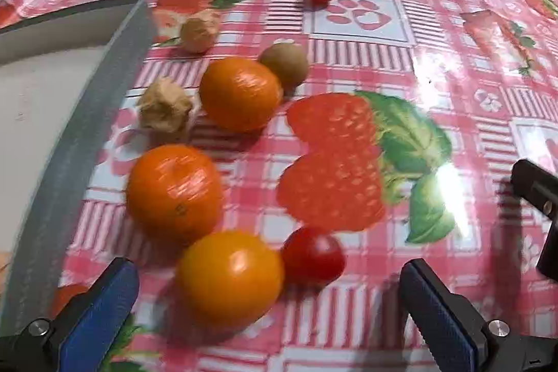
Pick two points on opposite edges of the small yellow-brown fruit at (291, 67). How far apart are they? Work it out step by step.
Physical size: about 2.4 cm
Opposite edges: (272, 44), (303, 81)
Size in the image = sqrt((303 - 272)^2 + (81 - 44)^2) = 48 px
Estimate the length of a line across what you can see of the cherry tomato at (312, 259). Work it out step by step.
Physical size: about 2.0 cm
Opposite edges: (311, 283), (314, 227)
Size in the image = sqrt((314 - 311)^2 + (283 - 227)^2) = 56 px
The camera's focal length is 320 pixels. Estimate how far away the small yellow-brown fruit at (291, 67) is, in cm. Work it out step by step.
Depth = focal length * physical size / size in the image = 320 * 2.4 / 48 = 16.0 cm
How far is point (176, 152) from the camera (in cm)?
11.2
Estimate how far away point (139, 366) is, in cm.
10.0
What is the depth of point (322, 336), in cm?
10.4
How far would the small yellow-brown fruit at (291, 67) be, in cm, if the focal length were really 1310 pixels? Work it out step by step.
Depth = focal length * physical size / size in the image = 1310 * 2.4 / 48 = 65.5 cm
